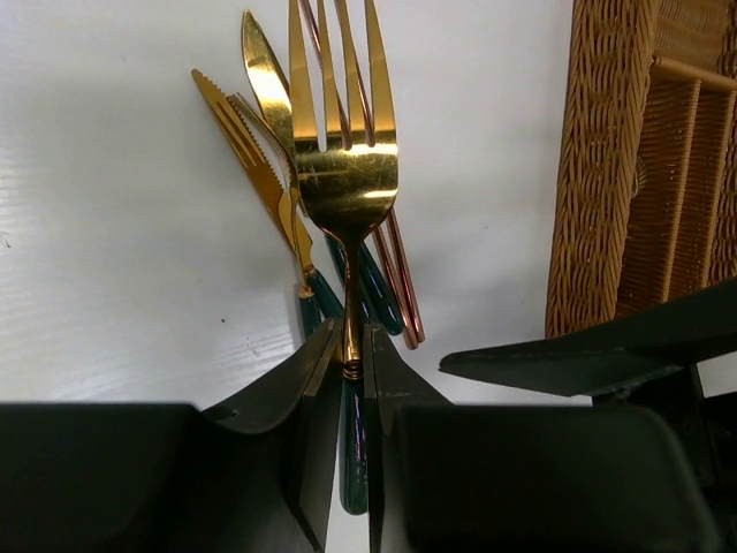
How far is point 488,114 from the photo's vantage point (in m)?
0.321

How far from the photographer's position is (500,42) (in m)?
0.315

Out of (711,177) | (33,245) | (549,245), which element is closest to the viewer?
(33,245)

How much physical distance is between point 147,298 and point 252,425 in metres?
0.173

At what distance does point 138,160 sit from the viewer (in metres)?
0.200

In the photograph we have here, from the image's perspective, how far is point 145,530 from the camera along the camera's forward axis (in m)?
0.031

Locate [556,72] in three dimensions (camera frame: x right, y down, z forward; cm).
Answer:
(14.9, -16.5, 35.6)

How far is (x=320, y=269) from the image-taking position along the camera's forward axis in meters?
0.266

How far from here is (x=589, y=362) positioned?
0.545 ft

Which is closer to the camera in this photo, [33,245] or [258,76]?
[33,245]

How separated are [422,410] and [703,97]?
547mm

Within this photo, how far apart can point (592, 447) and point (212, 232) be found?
0.716 ft

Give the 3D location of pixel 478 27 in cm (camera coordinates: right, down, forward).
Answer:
(7.4, -16.9, 30.0)

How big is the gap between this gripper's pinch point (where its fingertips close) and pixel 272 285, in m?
0.112

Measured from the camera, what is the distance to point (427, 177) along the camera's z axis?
30.0 centimetres

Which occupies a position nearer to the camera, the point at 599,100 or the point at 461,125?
the point at 461,125

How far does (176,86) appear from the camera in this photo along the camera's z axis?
20.3 centimetres

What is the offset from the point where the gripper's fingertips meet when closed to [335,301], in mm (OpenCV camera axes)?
(-13, -4, 119)

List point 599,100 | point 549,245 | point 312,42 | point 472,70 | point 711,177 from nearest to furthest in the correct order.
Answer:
point 312,42
point 472,70
point 599,100
point 549,245
point 711,177

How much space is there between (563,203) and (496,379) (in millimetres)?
249

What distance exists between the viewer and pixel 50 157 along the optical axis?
0.182 m

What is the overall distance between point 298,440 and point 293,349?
19.8 cm

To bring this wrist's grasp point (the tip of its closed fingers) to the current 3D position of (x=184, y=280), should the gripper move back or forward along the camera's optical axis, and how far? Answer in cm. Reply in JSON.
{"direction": "forward", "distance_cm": 7.3}

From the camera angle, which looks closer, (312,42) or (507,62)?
(312,42)

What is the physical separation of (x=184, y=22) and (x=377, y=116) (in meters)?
0.130

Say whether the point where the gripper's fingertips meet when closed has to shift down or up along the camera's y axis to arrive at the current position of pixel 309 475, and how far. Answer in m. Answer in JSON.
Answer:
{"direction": "down", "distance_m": 0.019}

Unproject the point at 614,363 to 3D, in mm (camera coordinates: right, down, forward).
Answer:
(90, 30, 165)
